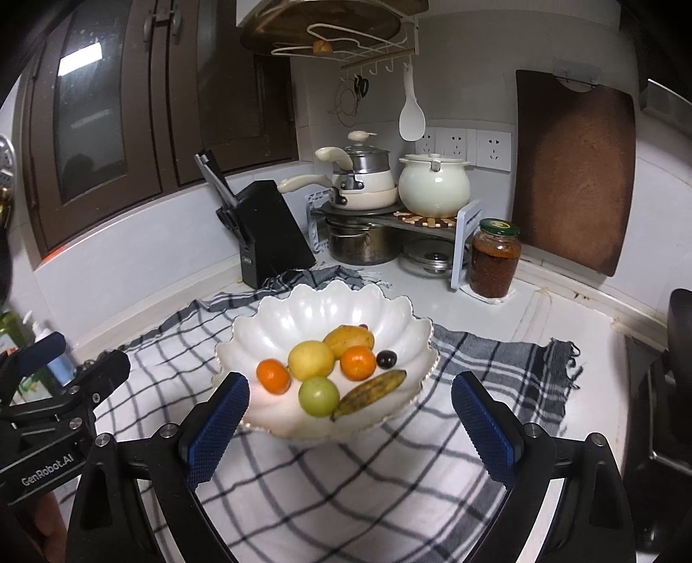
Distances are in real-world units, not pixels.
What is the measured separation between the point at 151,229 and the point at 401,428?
0.60 meters

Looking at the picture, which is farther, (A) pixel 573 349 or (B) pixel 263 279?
(B) pixel 263 279

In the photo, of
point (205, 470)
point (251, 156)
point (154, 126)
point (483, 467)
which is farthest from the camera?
point (251, 156)

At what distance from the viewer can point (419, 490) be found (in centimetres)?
20.1

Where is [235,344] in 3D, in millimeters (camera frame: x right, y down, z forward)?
(-158, 88, 350)

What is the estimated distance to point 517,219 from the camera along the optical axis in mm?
488

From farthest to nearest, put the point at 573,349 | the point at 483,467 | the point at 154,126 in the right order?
the point at 154,126
the point at 573,349
the point at 483,467

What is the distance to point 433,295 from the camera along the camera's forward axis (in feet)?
1.71

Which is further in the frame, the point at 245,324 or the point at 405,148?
the point at 405,148

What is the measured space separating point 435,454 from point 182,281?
1.992 feet

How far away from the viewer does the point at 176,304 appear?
53.1cm

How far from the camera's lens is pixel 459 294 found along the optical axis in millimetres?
516

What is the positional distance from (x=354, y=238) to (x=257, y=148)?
1.225 feet

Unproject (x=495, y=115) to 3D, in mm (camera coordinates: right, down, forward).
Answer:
(325, -374, 438)

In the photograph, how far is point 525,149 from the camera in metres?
0.41

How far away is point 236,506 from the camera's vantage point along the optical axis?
189 mm

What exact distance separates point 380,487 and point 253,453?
15.0cm

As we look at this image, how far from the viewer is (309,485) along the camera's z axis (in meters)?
0.22

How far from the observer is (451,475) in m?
0.21

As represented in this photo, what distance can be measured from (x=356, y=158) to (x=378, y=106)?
0.19 m

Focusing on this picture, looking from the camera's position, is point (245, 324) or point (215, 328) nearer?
point (245, 324)

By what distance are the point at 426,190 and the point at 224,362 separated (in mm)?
469

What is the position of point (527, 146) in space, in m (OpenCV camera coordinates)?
(0.367, -0.284, 0.402)
